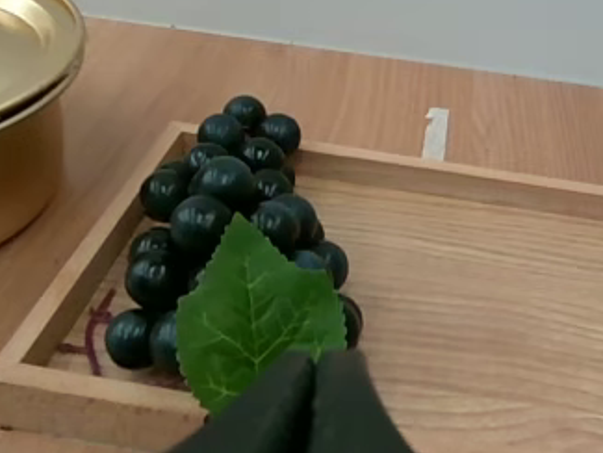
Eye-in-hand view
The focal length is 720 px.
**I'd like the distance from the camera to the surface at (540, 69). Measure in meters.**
It's about 0.456 meters away.

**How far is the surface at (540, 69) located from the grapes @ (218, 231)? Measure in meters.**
Estimated: 0.302 meters.

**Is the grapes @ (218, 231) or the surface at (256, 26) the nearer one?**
The grapes @ (218, 231) sits closer.

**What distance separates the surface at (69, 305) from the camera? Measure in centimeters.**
Approximately 27.6 centimeters.

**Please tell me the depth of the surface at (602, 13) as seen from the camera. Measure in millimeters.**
Around 423 millimeters.

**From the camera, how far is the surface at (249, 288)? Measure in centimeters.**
The depth is 22.7 centimeters.

